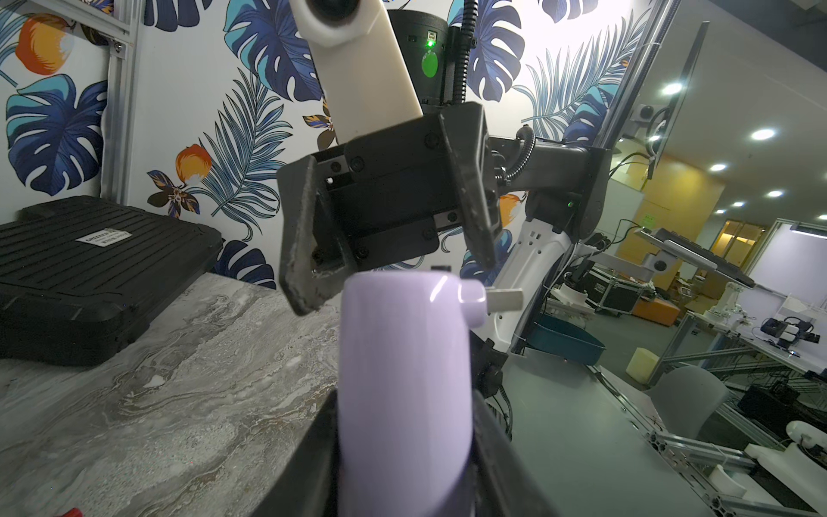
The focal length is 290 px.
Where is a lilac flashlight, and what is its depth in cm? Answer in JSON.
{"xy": [403, 380], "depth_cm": 6.6}
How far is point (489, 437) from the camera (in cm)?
7.3
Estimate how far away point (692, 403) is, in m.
0.891
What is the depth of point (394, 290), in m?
0.070
